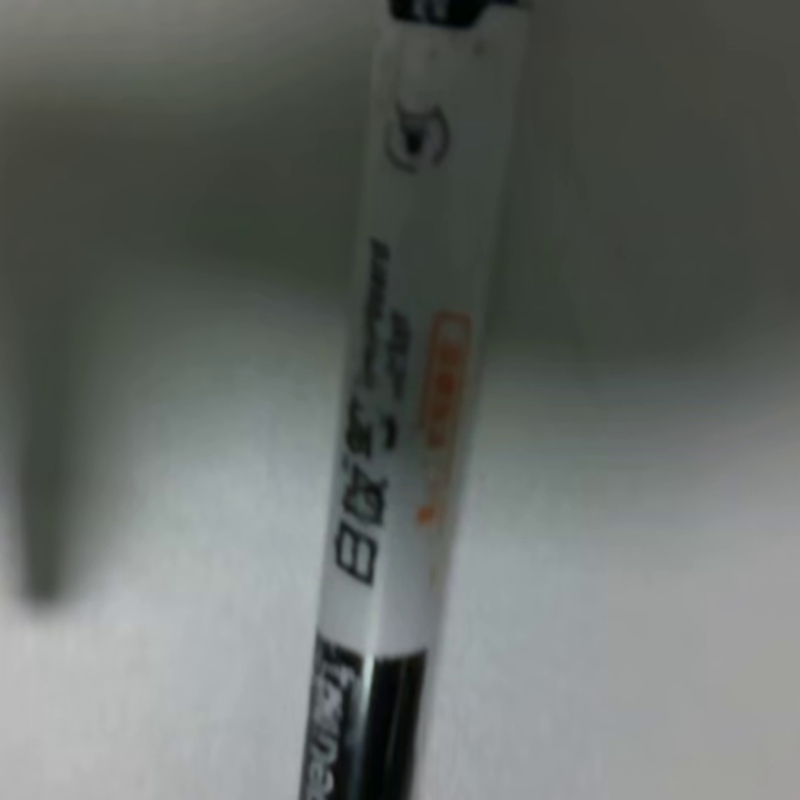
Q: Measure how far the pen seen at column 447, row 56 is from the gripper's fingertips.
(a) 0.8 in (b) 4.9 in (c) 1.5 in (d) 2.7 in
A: (d) 2.7 in
